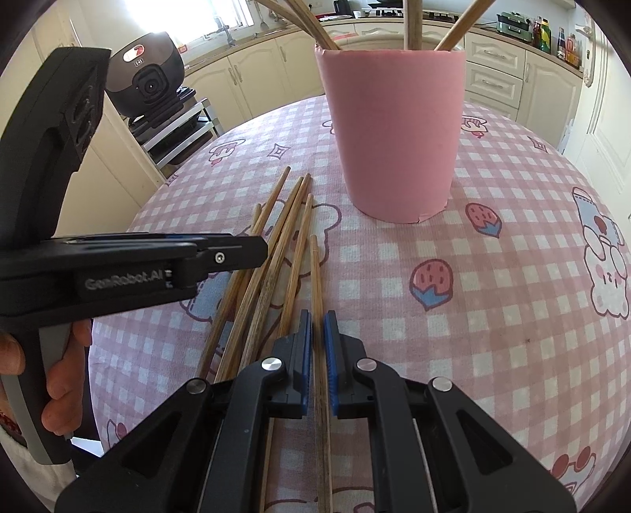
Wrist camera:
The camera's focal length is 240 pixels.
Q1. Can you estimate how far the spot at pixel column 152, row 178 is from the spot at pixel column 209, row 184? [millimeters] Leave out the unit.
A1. 197

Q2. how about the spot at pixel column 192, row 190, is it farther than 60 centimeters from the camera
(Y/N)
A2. N

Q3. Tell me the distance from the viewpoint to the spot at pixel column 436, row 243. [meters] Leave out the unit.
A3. 0.14

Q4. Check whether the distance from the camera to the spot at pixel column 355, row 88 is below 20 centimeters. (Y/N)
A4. Y

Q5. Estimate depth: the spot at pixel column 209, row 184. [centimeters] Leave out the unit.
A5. 23

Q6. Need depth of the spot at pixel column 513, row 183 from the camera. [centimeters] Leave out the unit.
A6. 15

